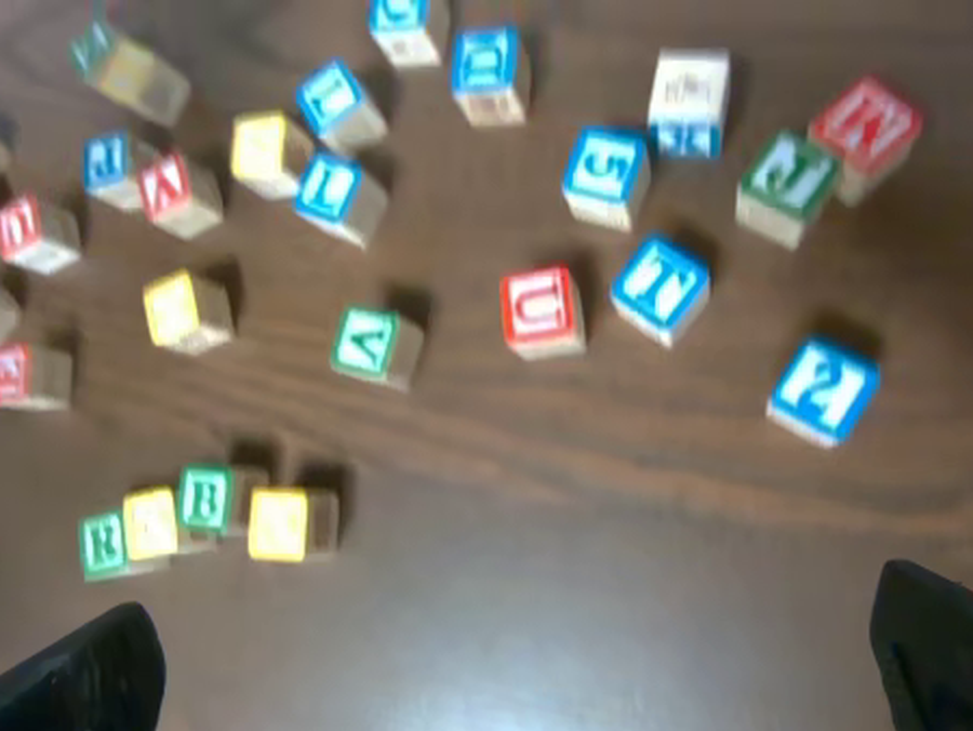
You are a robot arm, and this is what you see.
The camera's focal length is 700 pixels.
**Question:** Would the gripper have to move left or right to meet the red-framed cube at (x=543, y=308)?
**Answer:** right

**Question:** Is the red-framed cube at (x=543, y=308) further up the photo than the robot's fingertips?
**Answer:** yes

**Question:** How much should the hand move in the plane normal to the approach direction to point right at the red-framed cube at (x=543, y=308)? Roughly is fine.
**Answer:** 0.02 m right; 0.02 m down

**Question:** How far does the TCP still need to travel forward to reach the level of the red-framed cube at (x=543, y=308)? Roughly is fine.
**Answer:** 0.21 m

